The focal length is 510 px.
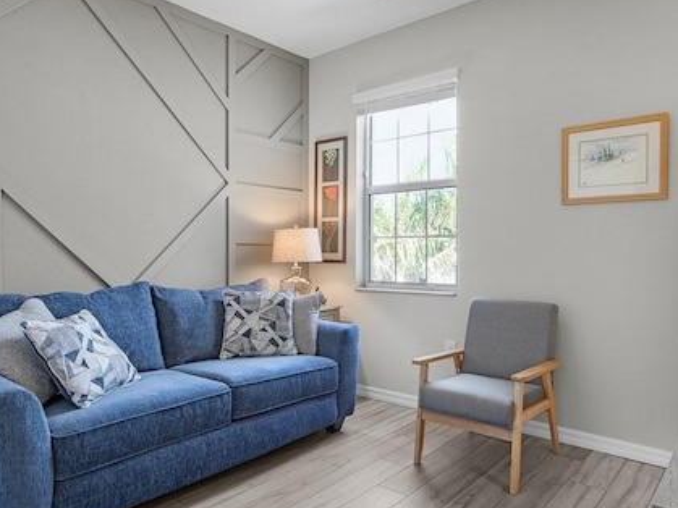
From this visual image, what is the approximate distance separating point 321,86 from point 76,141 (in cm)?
204

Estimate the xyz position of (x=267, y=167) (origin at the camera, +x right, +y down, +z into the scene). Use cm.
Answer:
(-57, -71, 417)

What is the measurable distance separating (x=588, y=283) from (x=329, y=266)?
2106mm

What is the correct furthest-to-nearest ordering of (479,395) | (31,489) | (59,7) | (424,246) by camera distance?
(424,246) > (59,7) > (479,395) > (31,489)

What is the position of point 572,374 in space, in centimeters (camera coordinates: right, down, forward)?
(141, 72, 296)

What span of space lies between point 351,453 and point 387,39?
2979 mm

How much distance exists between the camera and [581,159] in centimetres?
289

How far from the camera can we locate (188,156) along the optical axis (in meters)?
3.66

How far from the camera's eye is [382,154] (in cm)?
405

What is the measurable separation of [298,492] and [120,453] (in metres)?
0.83

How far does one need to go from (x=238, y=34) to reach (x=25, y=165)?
185 centimetres

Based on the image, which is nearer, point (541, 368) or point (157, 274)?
point (541, 368)

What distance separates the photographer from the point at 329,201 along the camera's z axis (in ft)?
14.2

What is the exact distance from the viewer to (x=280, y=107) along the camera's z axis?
4279mm

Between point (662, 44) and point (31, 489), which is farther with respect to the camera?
point (662, 44)

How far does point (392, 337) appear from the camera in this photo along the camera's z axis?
3.88m

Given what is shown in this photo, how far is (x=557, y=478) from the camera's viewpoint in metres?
2.53

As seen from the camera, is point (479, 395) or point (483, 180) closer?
point (479, 395)

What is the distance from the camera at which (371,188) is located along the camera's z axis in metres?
4.11

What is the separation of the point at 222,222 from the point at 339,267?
3.35 ft

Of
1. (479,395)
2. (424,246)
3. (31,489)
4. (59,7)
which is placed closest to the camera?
(31,489)

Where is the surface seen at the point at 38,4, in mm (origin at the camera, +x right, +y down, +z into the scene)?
(-1675, -1402, 2936)

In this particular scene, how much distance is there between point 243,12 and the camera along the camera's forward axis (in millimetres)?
3626
